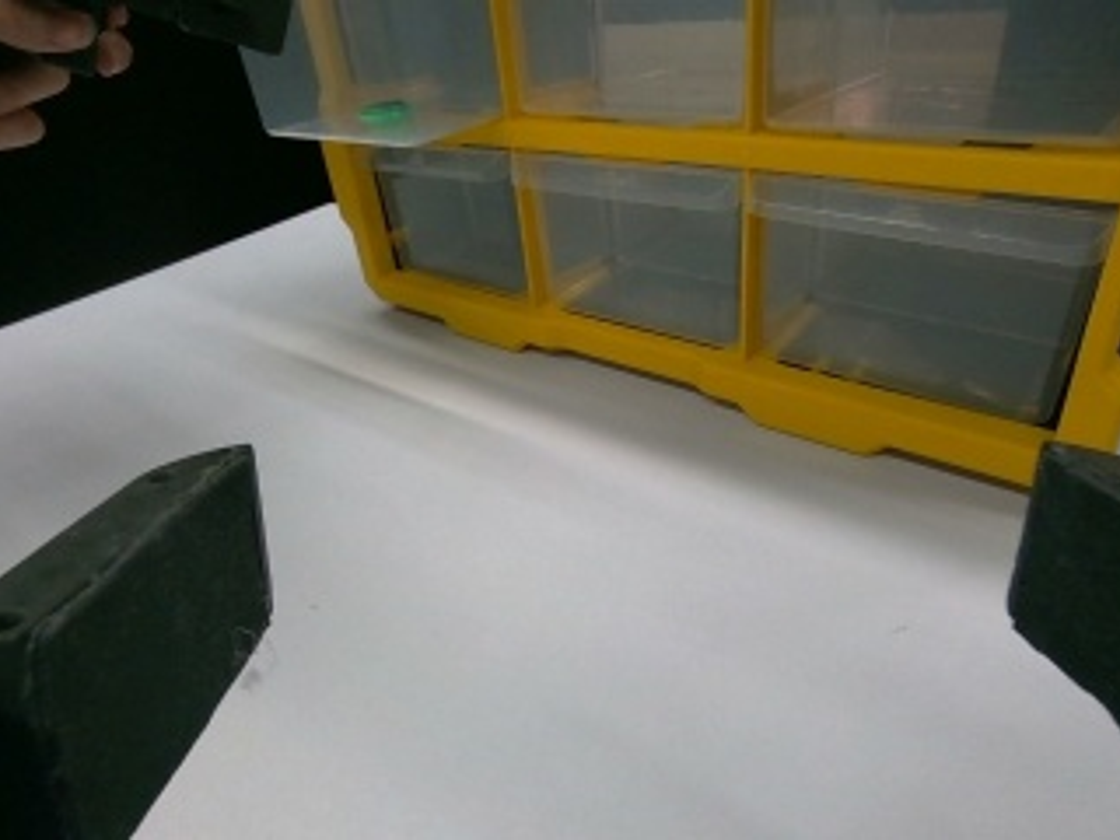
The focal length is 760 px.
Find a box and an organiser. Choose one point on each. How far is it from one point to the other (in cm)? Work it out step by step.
Box: pixel (929, 288), depth ≈ 27.1 cm
Organiser: pixel (810, 204), depth ≈ 27.0 cm
Offset across the image ≈ 5.2 cm
Depth offset = 27.1 - 27.0 = 0.1 cm
Straight-line distance = √(offset across the image² + depth offset²) = √(5.2² + 0.1²) = 5.2 cm
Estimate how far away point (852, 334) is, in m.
0.30
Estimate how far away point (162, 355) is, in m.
0.46
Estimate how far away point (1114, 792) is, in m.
0.18
